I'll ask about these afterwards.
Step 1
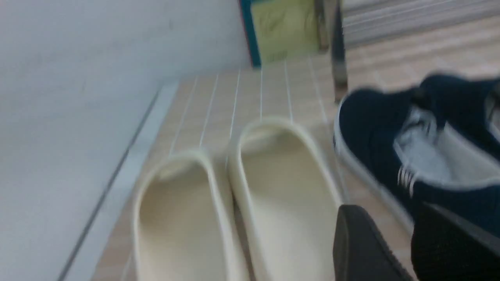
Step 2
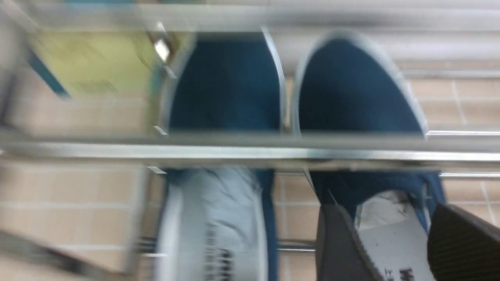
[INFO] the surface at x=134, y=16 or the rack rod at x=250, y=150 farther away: the surface at x=134, y=16
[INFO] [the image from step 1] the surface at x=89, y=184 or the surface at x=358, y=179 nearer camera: the surface at x=358, y=179
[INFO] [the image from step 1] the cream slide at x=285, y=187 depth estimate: 39.6 cm
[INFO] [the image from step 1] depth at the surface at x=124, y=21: 72.2 cm
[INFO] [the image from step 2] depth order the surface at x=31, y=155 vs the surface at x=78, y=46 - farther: the surface at x=78, y=46
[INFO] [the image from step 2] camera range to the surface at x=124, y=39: 34.0 cm
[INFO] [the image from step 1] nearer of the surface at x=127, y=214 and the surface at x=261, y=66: the surface at x=127, y=214
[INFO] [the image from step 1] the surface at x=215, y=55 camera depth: 76.9 cm
